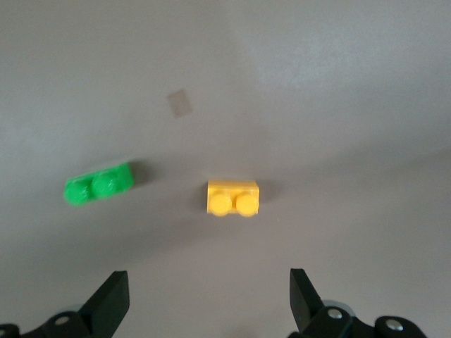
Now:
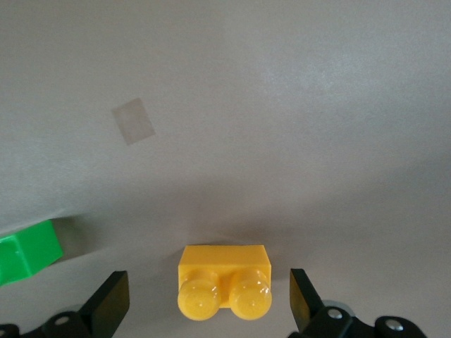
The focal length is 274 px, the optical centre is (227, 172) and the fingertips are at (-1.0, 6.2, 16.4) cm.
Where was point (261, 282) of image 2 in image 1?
[253, 197]
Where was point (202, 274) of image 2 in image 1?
[221, 192]
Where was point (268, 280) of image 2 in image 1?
[257, 197]
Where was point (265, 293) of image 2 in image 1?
[255, 202]
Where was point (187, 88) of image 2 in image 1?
[212, 83]
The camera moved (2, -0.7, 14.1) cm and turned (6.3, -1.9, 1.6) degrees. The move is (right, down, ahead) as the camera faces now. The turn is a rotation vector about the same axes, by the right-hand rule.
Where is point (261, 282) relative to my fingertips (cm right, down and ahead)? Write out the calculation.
Match in image 1: (253, 197)
Lens distortion: small
With the camera's turn undone = (253, 197) rotated by (-6.3, 1.9, -1.6) degrees = (264, 227)
Disparity in y = 227 - 282 = -55 px
Pixels from centre = 227 - 172 = 55 px
Depth = (focal length * move down - pixels from centre * move ahead) / disparity = (274 * (-0.7) - 55 * 14.1) / (-55) = (-191.8 - 775.5) / (-55) = -967.3 / (-55) = 17.6 cm
Right of the camera = (x - centre x) * depth / focal length = (261 - 227) * 17.6 / 274 = 2.2 cm
Down from the camera = (y - centre y) * depth / focal length = (282 - 172) * 17.6 / 274 = 7.1 cm
From the fingertips = (right, down, depth) - fingertips = (2.2, 7.1, 17.6) - (-1.0, 6.2, 16.4) = (3.2, 0.9, 1.2) cm
Between the fingers? maybe
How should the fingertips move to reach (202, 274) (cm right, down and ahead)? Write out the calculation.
Match in image 1: (221, 192)
Lens distortion: small
With the camera's turn undone = (221, 192) rotated by (-6.3, 1.9, -1.6) degrees = (231, 223)
Disparity in y = 223 - 274 = -51 px
Pixels from centre = 223 - 172 = 51 px
Depth = (focal length * move down - pixels from centre * move ahead) / disparity = (274 * (-0.7) - 51 * 14.1) / (-51) = (-191.8 - 719.1) / (-51) = -910.9 / (-51) = 17.9 cm
Right of the camera = (x - centre x) * depth / focal length = (202 - 227) * 17.9 / 274 = -1.6 cm
Down from the camera = (y - centre y) * depth / focal length = (274 - 172) * 17.9 / 274 = 6.7 cm
From the fingertips = (right, down, depth) - fingertips = (-1.6, 6.7, 17.9) - (-1.0, 6.2, 16.4) = (-0.6, 0.5, 1.5) cm
Between the fingers? maybe
